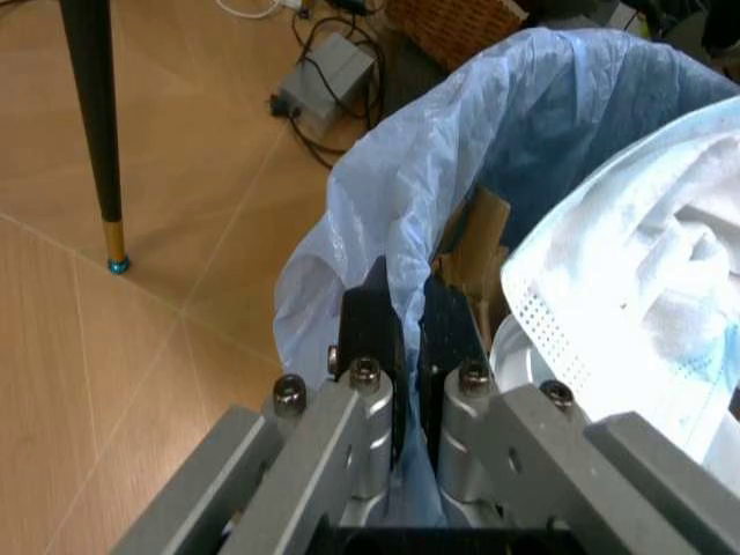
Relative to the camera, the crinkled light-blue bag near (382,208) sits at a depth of 136 mm.
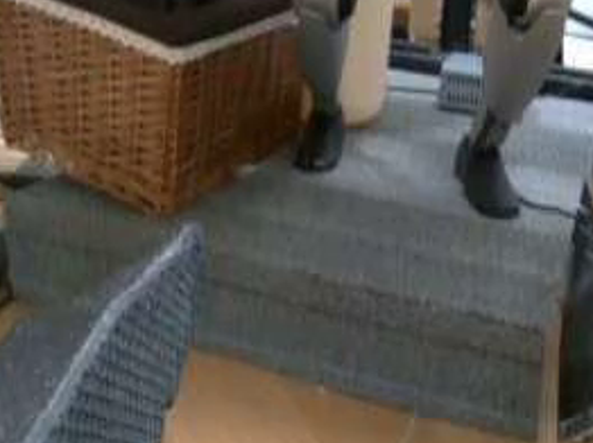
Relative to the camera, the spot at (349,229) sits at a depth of 1012 mm.
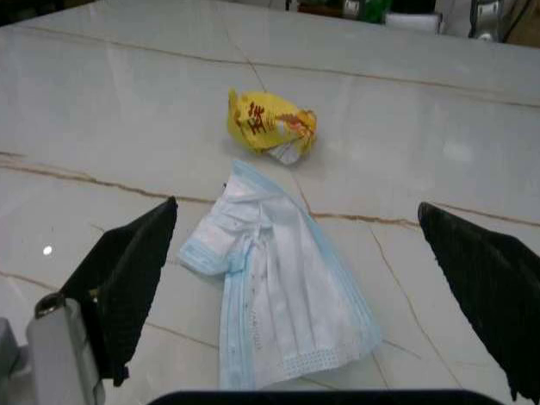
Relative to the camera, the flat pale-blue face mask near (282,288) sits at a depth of 196 mm.
